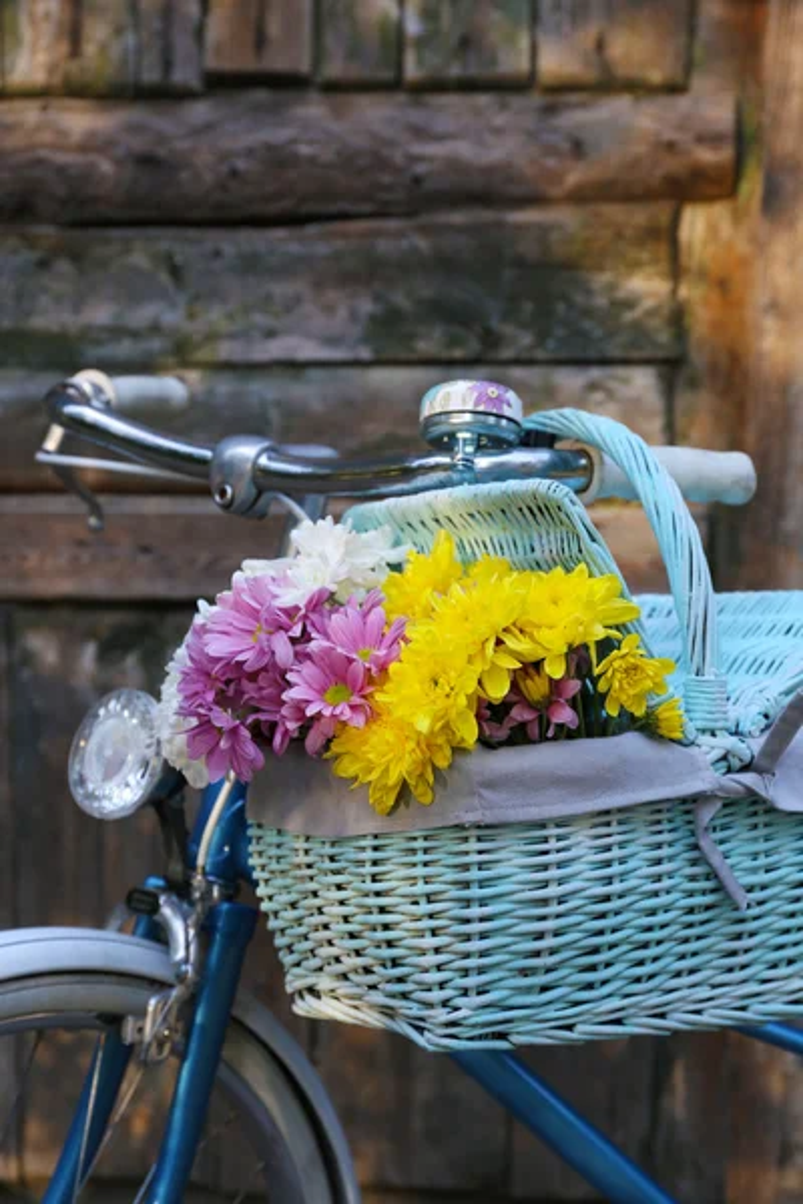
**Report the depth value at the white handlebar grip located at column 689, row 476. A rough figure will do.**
46 inches

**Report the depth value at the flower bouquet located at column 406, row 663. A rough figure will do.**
38 inches

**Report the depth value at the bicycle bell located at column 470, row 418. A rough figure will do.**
43 inches

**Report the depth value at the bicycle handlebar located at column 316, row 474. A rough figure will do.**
44 inches

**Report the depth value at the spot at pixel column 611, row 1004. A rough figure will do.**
40 inches

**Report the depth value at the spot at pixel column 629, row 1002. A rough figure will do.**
40 inches

